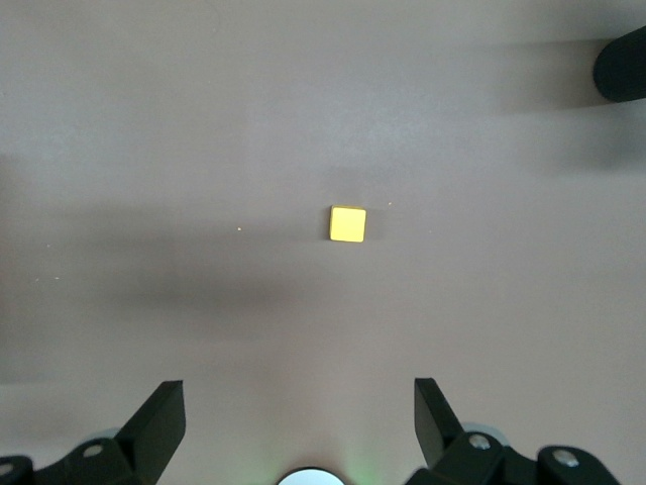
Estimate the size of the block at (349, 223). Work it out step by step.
True size ≈ 5.5 cm
Endpoints: (329, 222), (365, 225)
Size in pixels = √((365 - 329)² + (225 - 222)²) = 36 px
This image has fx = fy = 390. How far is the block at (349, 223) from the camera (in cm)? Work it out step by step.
Depth = focal length × true size / size in pixels = 390 × 5.5 / 36 = 59.6 cm
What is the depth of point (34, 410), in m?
0.691
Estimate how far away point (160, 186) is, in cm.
61.8
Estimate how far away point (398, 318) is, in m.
0.671
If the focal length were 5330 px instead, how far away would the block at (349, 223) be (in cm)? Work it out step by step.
Depth = focal length × true size / size in pixels = 5330 × 5.5 / 36 = 814.3 cm
